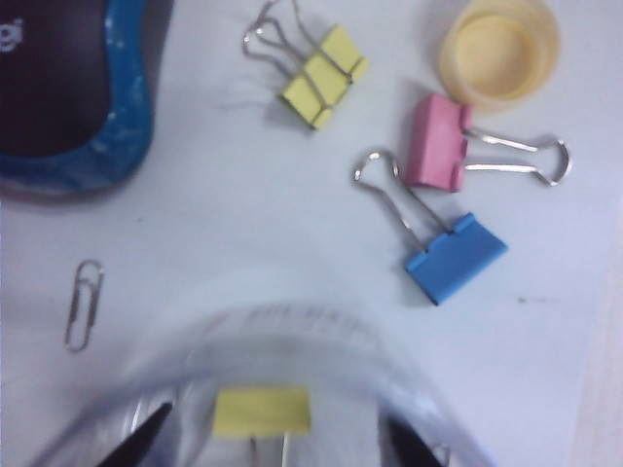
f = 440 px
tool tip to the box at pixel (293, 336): 1.6in
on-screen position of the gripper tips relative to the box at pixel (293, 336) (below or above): below
